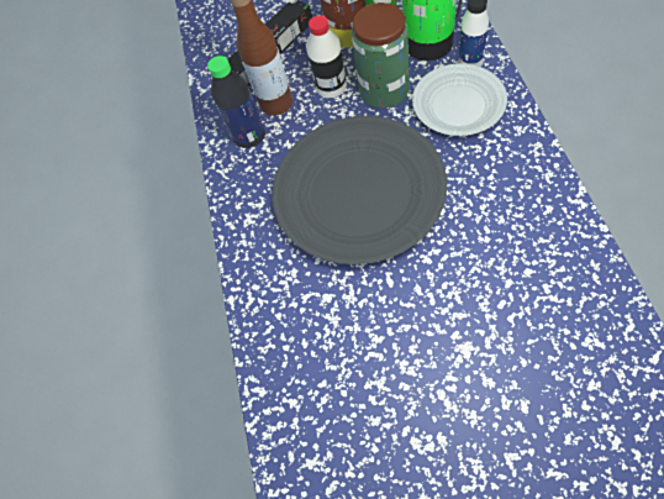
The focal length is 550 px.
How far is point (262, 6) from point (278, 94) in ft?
0.94

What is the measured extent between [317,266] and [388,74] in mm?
320

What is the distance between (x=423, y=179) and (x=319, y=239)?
186 millimetres

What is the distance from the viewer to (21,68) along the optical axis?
6.764ft

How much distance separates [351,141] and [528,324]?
397mm

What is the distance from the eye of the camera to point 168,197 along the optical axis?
169.9cm

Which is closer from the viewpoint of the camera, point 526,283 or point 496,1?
point 526,283

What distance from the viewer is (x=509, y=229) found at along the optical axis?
78.9 centimetres

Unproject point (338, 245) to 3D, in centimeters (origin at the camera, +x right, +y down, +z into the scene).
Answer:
(1.0, -0.7, 80.5)

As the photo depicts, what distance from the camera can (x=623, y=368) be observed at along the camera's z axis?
681 millimetres

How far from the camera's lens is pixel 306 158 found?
0.88 m

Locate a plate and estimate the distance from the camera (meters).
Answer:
(359, 189), 0.852 meters

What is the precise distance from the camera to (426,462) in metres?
0.67

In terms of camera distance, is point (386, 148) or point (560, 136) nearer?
point (386, 148)

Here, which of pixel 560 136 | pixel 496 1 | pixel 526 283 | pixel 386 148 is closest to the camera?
pixel 526 283

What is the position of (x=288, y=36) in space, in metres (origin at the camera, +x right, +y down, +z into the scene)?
(-0.080, -0.393, 1.003)

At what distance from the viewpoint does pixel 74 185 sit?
1772 millimetres

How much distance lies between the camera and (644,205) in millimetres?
1458

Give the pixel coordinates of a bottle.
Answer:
(474, 31)
